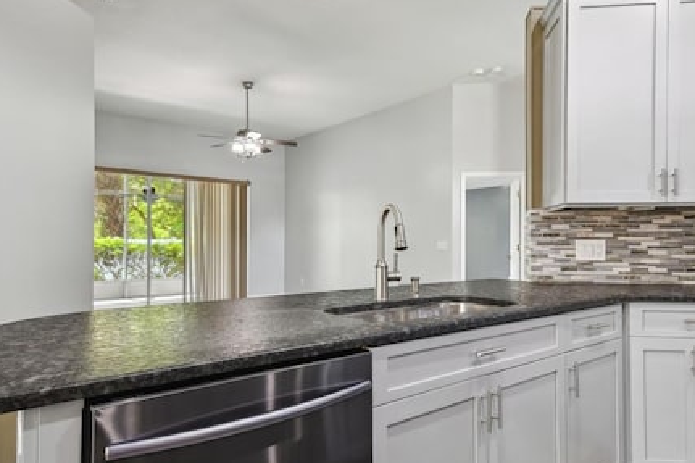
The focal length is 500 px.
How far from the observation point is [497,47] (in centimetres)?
446

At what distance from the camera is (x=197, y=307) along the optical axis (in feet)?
5.89

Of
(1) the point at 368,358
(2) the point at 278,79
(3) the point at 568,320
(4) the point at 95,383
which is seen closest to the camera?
(4) the point at 95,383

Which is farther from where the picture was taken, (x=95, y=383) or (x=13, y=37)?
(x=13, y=37)

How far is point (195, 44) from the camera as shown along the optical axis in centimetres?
452

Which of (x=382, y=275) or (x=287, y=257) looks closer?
(x=382, y=275)

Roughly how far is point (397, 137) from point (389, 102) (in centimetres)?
46

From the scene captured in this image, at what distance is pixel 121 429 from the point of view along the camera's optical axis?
0.92 metres

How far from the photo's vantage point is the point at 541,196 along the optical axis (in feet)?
9.03

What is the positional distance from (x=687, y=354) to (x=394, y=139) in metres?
4.78

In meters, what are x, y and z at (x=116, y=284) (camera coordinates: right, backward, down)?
(-3.82, -8.52, 0.89)

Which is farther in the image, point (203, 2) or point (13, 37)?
point (203, 2)

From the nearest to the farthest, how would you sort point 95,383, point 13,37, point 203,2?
point 95,383 → point 13,37 → point 203,2

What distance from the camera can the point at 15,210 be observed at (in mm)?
2513

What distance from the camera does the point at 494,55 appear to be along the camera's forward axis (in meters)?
4.65

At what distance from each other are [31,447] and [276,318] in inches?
29.1

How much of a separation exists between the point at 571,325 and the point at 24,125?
2.71m

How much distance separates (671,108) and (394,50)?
277 cm

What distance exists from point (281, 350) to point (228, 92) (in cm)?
532

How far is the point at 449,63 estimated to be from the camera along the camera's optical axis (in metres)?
4.91

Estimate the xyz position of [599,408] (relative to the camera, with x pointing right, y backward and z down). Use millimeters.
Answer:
(1051, -2003, 739)

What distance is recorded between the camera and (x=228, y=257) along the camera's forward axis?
8.52 m

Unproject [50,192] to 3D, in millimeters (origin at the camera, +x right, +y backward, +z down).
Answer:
(-1536, -2688, -201)
